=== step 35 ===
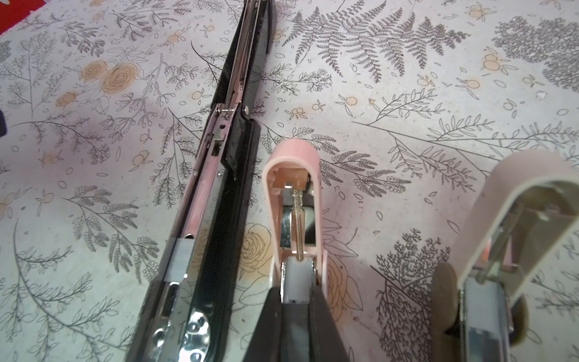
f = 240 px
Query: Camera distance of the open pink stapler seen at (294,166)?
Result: ~86 mm
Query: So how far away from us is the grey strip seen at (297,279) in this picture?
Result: ~108 mm
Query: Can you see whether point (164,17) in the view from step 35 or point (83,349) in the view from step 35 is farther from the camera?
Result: Point (164,17) in the view from step 35
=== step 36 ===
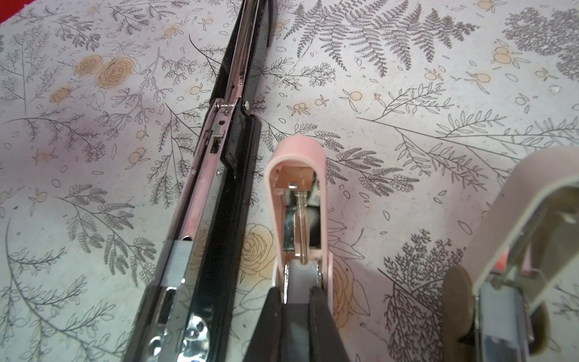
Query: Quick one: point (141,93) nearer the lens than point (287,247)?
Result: No
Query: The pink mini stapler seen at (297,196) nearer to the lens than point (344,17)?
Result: Yes
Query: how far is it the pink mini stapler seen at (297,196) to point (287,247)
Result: ~24 mm
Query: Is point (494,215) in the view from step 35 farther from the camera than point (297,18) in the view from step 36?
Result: No
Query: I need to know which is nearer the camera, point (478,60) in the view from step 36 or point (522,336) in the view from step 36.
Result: Point (522,336) in the view from step 36
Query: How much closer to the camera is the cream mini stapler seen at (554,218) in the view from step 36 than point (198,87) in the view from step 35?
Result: 139 mm
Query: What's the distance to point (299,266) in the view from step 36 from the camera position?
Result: ~104 mm
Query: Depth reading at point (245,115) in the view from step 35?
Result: ~162 mm
